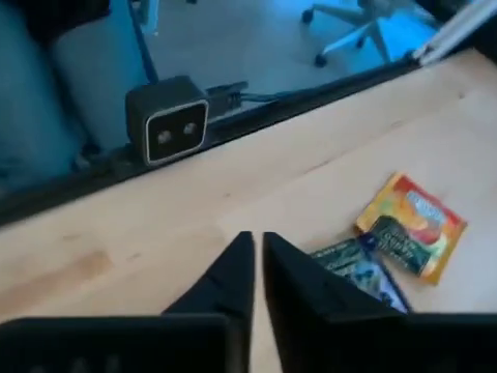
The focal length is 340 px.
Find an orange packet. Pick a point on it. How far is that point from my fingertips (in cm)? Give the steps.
Where the fingertips would meet: at (264, 244), depth ~ 10.9 cm
Orange packet: at (411, 224), depth ~ 24.9 cm
Forward = object depth - fingertip depth = 24.9 - 10.9 = 14.0 cm
Right of the fingertips ~ 12.4 cm
Down from the fingertips ~ 0.9 cm
Distance = sqrt(forward**2 + right**2 + down**2) = sqrt(14.0**2 + 12.4**2 + 0.9**2) = 18.7 cm
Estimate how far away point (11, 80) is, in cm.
52.2
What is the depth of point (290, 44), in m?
1.768
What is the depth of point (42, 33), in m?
0.563
